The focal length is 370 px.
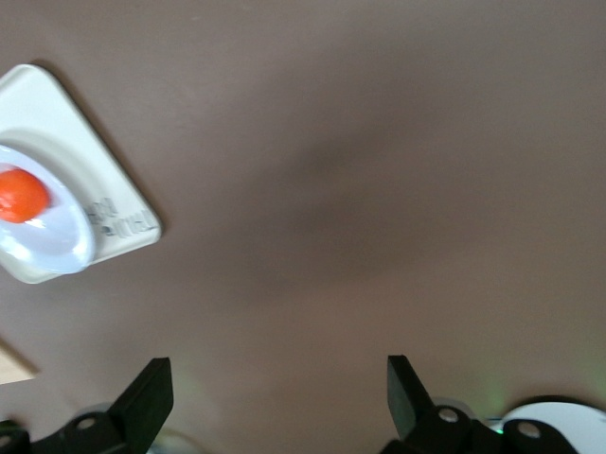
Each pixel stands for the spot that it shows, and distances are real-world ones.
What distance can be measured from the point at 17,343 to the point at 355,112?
0.963 m

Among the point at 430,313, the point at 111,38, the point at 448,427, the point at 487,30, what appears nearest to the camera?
the point at 448,427

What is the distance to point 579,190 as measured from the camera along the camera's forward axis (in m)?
0.358

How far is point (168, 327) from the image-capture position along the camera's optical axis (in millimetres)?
665

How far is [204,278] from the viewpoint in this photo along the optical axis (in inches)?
22.37

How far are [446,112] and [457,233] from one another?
0.460 ft

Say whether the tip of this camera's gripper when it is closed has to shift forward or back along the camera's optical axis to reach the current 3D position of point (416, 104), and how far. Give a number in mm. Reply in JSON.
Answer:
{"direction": "forward", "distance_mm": 190}

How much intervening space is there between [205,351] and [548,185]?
0.595 metres

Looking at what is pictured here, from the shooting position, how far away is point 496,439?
0.101m

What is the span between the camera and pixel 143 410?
121 millimetres

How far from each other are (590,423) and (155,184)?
2.211ft

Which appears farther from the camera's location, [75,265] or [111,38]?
[75,265]

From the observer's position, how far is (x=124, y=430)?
111 mm

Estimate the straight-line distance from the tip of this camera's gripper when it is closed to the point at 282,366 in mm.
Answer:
512

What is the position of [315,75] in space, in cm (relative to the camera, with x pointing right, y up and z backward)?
(1.0, 15.2, -36.2)

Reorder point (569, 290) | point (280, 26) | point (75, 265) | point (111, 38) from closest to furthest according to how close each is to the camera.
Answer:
1. point (280, 26)
2. point (111, 38)
3. point (569, 290)
4. point (75, 265)

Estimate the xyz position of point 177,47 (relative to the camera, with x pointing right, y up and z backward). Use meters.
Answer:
(-0.134, 0.190, -0.382)

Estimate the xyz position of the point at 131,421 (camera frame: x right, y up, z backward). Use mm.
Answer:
(-55, -61, -114)

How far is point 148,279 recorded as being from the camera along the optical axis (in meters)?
0.606

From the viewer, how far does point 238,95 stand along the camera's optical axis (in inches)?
15.51

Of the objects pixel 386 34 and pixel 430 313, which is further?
pixel 430 313

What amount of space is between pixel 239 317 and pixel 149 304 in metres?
0.173

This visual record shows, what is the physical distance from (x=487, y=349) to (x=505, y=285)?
11.7 cm

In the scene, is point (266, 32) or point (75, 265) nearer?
point (266, 32)

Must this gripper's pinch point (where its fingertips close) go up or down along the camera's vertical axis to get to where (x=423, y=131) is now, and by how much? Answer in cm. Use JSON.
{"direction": "up", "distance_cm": 15.7}

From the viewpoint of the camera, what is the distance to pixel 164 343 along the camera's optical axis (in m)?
0.697

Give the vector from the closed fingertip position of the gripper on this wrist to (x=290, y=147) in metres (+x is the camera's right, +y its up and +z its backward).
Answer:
(-0.006, 0.151, -0.247)
